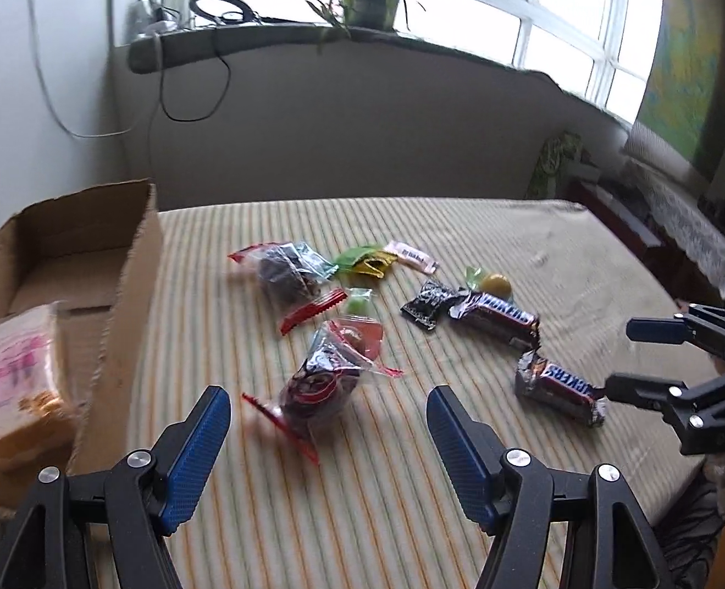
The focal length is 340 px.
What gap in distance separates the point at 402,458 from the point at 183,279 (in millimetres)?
207

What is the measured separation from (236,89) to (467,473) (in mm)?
701

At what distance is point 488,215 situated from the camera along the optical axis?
0.39 metres

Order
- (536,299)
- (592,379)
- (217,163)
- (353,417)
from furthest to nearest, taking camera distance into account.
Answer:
(217,163)
(536,299)
(592,379)
(353,417)

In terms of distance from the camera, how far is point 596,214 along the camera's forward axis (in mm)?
765

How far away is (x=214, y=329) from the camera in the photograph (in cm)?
21.4

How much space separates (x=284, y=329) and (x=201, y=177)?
22.96 inches

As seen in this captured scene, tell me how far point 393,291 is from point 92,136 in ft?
1.83

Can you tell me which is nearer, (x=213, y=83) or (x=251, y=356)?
(x=251, y=356)

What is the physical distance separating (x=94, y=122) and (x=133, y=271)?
48.6 centimetres

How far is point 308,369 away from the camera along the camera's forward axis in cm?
16.5

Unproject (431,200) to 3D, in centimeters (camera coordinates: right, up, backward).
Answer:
(8.5, 11.3, -39.2)

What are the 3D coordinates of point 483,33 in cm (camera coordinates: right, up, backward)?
(62.4, 125.4, -119.5)

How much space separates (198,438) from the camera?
0.265 ft

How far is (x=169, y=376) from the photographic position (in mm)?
180

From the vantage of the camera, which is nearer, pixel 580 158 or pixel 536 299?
pixel 536 299

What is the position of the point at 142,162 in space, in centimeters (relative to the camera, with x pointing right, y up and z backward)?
(-45.9, 28.7, -56.6)

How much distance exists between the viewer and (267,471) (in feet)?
0.50

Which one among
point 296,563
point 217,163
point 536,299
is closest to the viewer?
point 296,563

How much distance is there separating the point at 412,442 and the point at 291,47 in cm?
67.1

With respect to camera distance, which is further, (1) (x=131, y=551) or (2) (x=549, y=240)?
(2) (x=549, y=240)

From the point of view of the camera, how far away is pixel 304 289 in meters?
0.23

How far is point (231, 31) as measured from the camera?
45.8 centimetres
